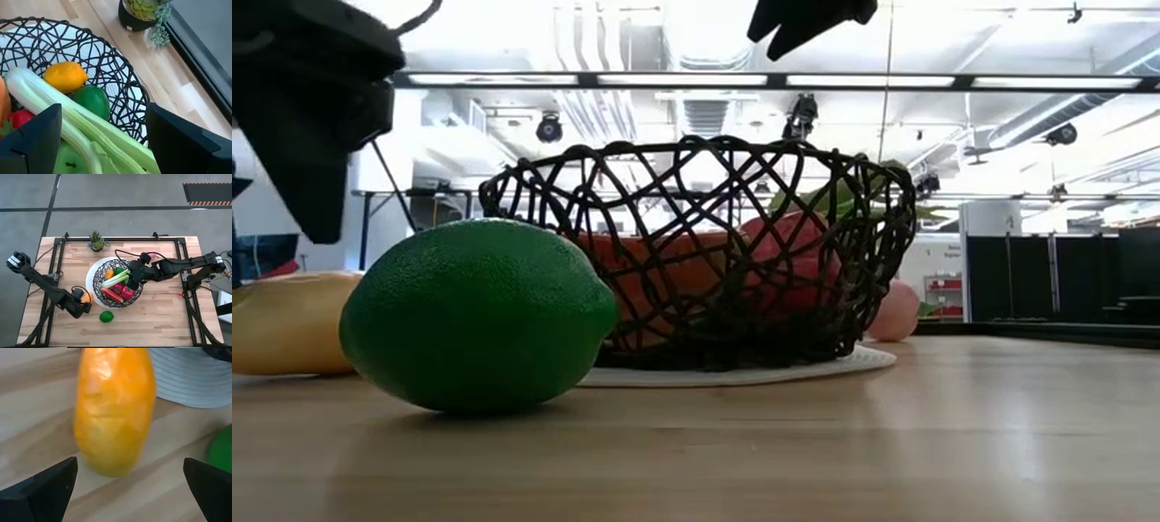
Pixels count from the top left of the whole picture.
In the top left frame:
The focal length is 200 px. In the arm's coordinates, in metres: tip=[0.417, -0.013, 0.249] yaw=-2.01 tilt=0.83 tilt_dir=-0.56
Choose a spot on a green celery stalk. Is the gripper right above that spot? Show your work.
Green celery stalk: pixel (96, 134)
Going straight down, the gripper lands at: (81, 152)
Gap right in the image ≈ 0.018 m
Gap up in the image ≈ 0.021 m
Image right, in the arm's axes = (cos(yaw), sin(yaw)) = (cos(-2.01), sin(-2.01)) = (-0.425, -0.905)
Image up, in the arm's axes = (-sin(yaw), cos(yaw)) = (0.905, -0.425)
Move = gap right · image right + gap up · image up = 0.018 · (-0.425, -0.905) + 0.021 · (0.905, -0.425) = (0.011, -0.025) m
Goal = tip + move = (0.417, -0.013) + (0.011, -0.025) = (0.428, -0.038) m
Distance to move = √(0.011² + (-0.025)²) = 0.027 m
Lined up (within 0.02 m)? 0.027 ≥ 0.02, so no
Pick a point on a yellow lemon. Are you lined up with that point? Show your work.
Yellow lemon: pixel (65, 76)
Going straight down, the gripper lands at: (81, 152)
Gap right in the image ≈ -0.024 m
Gap up in the image ≈ 0.126 m
Image right, in the arm's axes = (cos(yaw), sin(yaw)) = (cos(-2.01), sin(-2.01)) = (-0.425, -0.905)
Image up, in the arm's axes = (-sin(yaw), cos(yaw)) = (0.905, -0.425)
Move = gap right · image right + gap up · image up = -0.024 · (-0.425, -0.905) + 0.126 · (0.905, -0.425) = (0.124, -0.032) m
Goal = tip + move = (0.417, -0.013) + (0.124, -0.032) = (0.541, -0.045) m
Distance to move = √(0.124² + (-0.032)²) = 0.128 m
Lined up (within 0.02 m)? 0.128 ≥ 0.02, so no
